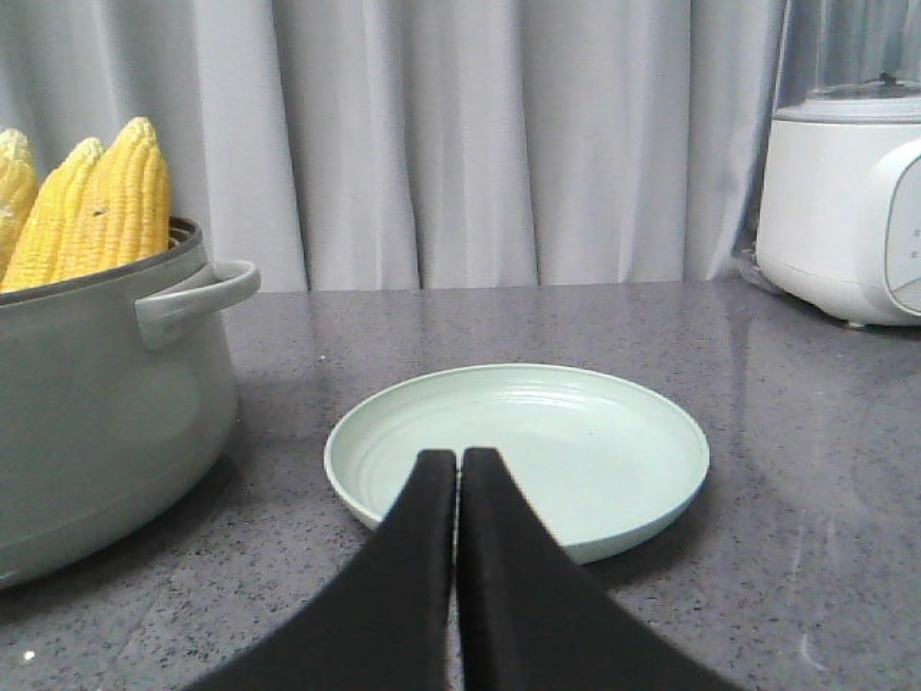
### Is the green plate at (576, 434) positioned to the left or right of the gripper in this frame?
Right.

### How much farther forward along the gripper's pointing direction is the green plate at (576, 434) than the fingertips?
About 263 millimetres.

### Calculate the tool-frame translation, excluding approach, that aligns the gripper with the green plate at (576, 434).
68 millimetres to the right, then 139 millimetres down.

